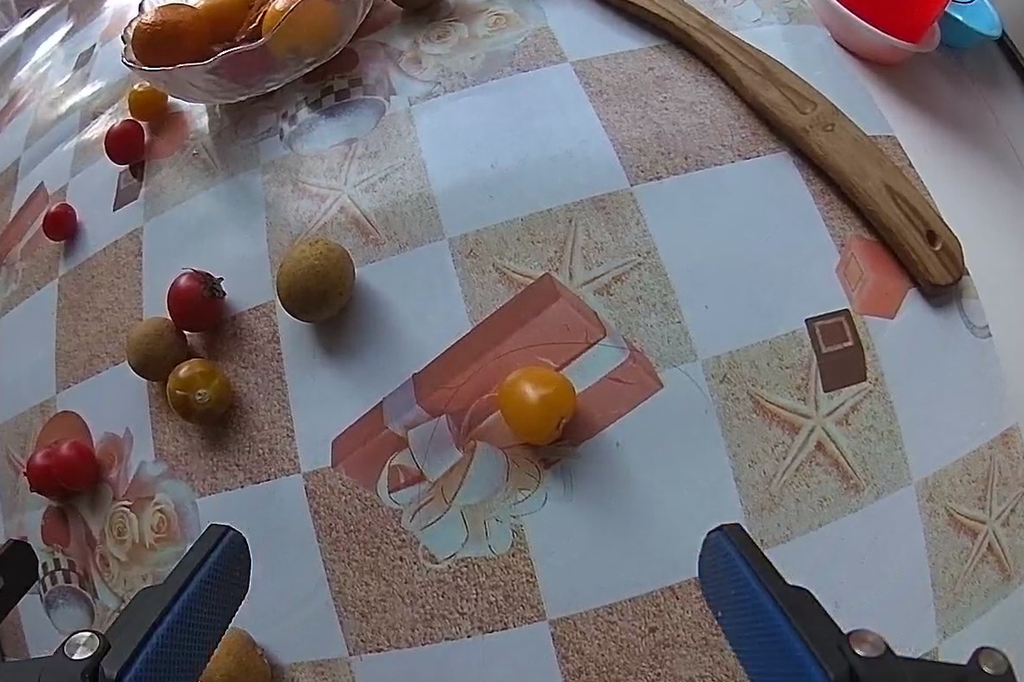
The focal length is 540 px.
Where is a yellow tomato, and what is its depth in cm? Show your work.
Location: (536, 397)
Endpoints: (501, 383), (566, 422)
Apparent size = sqrt((566 - 501)**2 + (422 - 383)**2) = 76 px
Physical size ~ 2.1 cm
Depth = focal length * physical size / apparent size = 540 * 2.1 / 76 = 14.9 cm
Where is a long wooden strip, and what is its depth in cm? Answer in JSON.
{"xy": [787, 103], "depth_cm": 15.3}
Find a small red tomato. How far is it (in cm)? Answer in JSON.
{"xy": [192, 296], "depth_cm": 16.8}
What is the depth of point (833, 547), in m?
0.135
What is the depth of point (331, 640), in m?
0.157
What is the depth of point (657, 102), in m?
0.174
